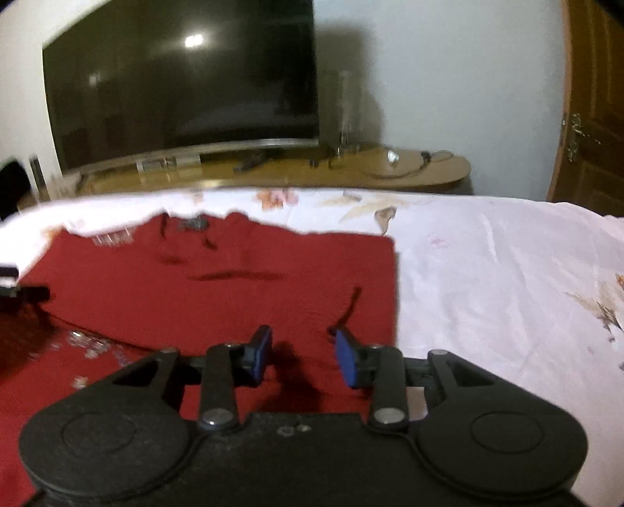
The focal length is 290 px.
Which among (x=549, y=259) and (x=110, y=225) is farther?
(x=110, y=225)

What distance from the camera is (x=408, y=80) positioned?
2.730 ft

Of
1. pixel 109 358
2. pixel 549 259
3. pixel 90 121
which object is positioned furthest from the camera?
pixel 90 121

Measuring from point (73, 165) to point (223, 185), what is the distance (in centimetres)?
83.5

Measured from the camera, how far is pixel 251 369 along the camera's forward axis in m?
0.098

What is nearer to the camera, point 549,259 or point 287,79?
point 549,259

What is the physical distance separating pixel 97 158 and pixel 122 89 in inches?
12.34

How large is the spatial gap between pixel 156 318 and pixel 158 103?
2.830 ft

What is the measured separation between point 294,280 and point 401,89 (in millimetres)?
969

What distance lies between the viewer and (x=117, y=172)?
0.975 m

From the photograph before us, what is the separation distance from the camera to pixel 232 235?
29.4cm

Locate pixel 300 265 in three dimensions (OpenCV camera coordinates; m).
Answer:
(-0.002, 0.001, 0.247)

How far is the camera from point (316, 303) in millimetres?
204

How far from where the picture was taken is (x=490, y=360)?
0.159 m

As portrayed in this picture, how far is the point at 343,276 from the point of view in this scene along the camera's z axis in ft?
0.753

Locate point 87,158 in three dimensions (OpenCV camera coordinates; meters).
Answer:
(-0.877, -0.432, 0.868)

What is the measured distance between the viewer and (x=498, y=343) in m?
0.170

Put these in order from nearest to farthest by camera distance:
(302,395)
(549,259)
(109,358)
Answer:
(302,395)
(109,358)
(549,259)

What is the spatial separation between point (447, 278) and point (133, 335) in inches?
10.32

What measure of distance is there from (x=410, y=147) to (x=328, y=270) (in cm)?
94.9

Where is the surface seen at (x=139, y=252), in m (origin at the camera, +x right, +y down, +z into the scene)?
(-0.181, -0.013, 0.281)

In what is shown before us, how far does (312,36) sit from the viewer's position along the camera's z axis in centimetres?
59.7

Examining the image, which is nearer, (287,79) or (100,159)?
(287,79)
